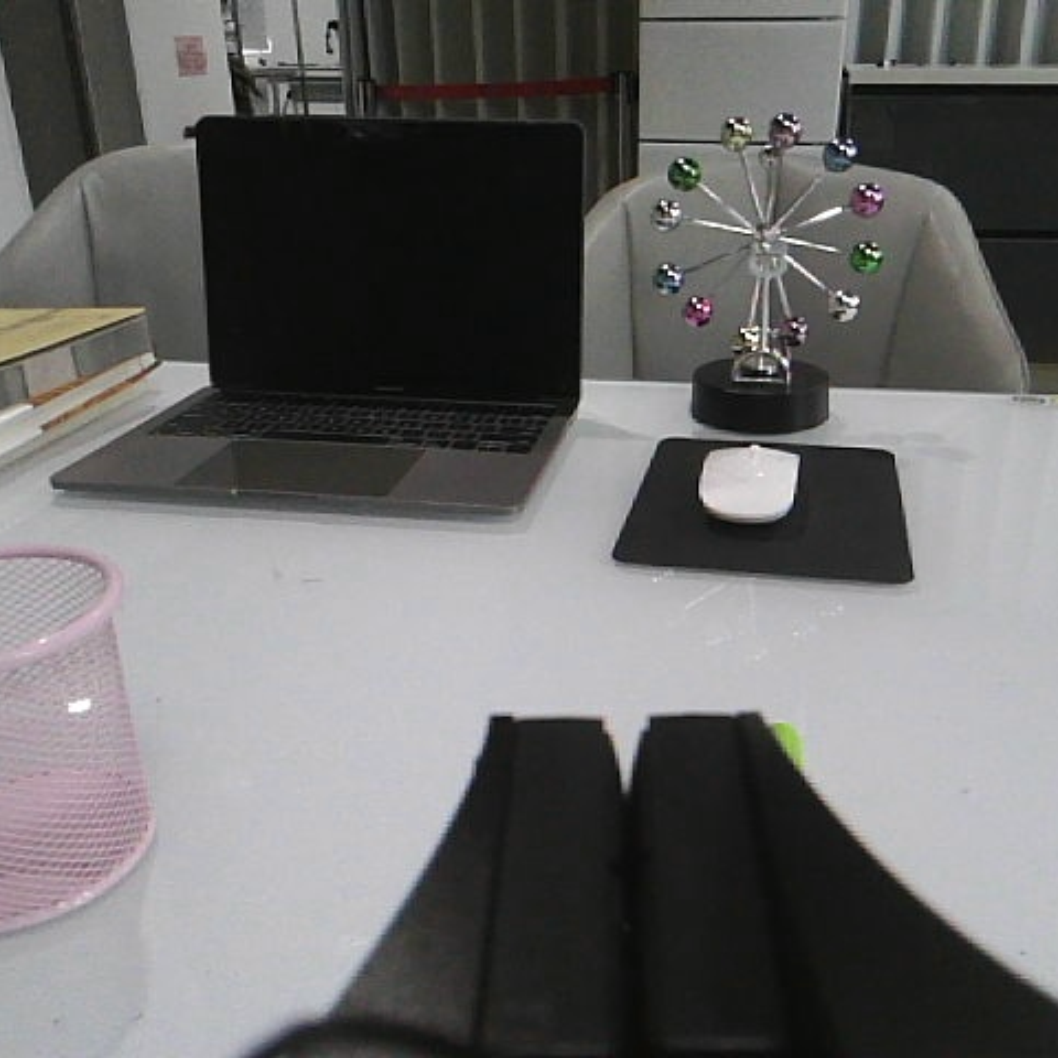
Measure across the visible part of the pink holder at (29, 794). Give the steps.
Real size ≈ 12.5 cm
Opposite edges: (31, 547), (31, 922)
Apparent size = 922 - 547 = 375 px
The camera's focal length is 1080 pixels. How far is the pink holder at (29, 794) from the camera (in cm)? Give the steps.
Depth = focal length × real size / apparent size = 1080 × 12.5 / 375 = 36.0 cm
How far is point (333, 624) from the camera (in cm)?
52.7
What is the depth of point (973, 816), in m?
0.395
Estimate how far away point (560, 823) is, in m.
0.095
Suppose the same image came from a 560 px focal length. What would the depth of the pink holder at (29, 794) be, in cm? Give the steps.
Depth = focal length × real size / apparent size = 560 × 12.5 / 375 = 18.7 cm
